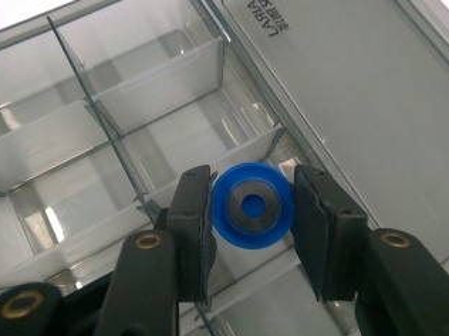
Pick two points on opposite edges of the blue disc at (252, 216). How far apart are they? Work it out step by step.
Physical span ≈ 2.5 cm
Edges: (252, 163), (252, 248)
Apparent span = 248 − 163 = 85 px
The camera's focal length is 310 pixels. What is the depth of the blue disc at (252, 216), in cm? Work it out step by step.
Distance = focal length × physical span / apparent span = 310 × 2.5 / 85 = 9.1 cm
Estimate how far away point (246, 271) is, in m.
0.15
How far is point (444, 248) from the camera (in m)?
0.16
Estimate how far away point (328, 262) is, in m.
0.07
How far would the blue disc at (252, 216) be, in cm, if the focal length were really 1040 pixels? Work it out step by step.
Distance = focal length × physical span / apparent span = 1040 × 2.5 / 85 = 30.6 cm
